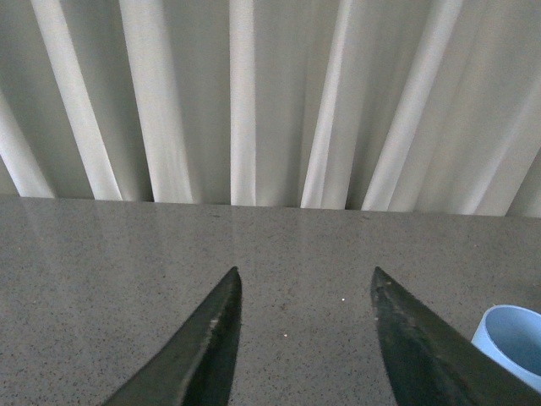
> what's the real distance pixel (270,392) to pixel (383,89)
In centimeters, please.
48 cm
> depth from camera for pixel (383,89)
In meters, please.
0.56 m
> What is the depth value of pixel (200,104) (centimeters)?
57 cm
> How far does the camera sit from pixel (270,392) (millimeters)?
347 mm
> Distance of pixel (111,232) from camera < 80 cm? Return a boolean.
True
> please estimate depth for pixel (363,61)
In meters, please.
0.49 m
